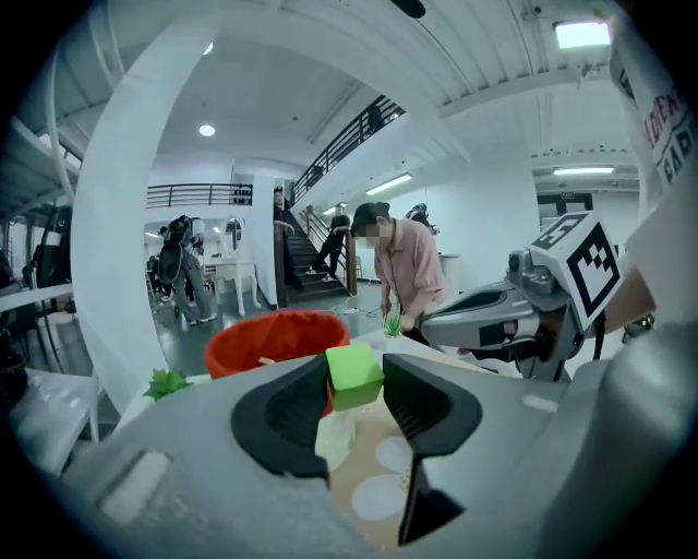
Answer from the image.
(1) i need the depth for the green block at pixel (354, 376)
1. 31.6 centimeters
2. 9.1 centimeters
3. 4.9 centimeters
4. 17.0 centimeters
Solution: 2
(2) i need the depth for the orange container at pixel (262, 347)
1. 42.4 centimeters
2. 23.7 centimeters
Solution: 2
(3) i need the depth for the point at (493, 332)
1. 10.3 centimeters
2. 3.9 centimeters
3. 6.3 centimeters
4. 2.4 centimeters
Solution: 1
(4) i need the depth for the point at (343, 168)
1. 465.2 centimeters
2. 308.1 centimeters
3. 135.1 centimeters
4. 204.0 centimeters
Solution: 2
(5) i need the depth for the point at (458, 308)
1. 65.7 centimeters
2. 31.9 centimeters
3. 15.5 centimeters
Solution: 3
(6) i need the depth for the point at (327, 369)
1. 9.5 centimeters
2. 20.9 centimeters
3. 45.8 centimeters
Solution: 1
